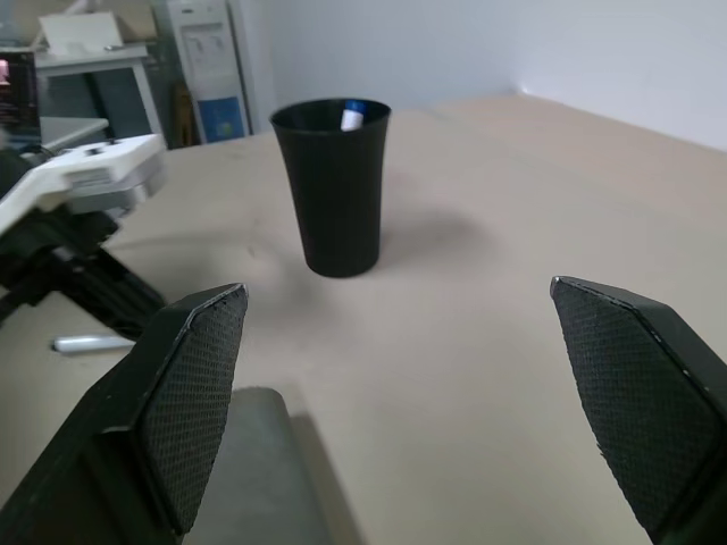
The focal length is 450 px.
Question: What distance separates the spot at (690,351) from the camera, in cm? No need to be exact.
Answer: 6

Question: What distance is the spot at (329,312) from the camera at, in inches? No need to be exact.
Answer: 12

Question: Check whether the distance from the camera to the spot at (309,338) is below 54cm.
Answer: Yep

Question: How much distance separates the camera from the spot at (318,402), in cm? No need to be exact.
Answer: 24

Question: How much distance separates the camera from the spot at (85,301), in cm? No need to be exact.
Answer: 23

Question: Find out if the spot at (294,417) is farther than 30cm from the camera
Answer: Nope

